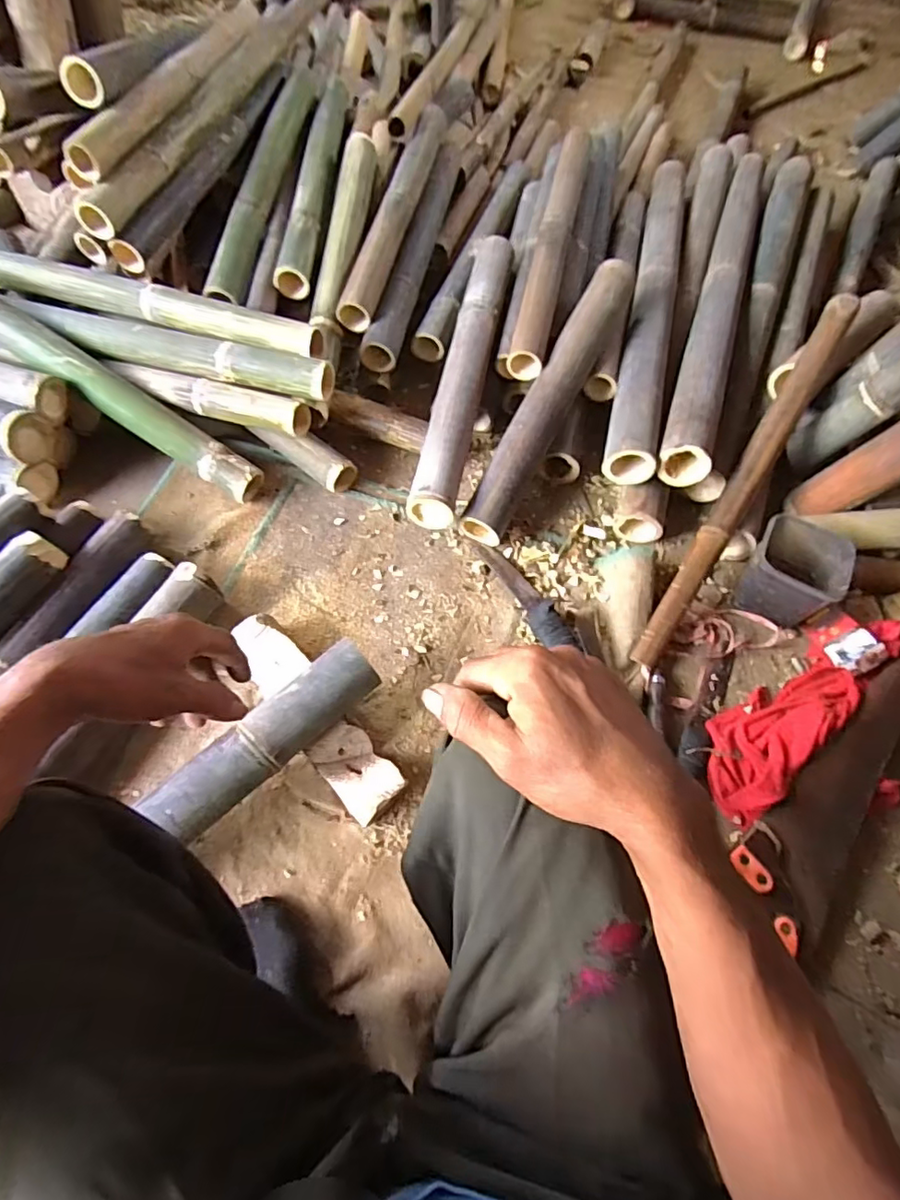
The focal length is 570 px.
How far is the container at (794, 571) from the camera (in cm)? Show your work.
Edges: (818, 526), (777, 625)
True span ≈ 15.4 cm
Span in the image = √((818 - 777)² + (625 - 526)²) = 107 px
Distance = focal length × true span / span in the image = 570 × 15.4 / 107 = 82.0 cm
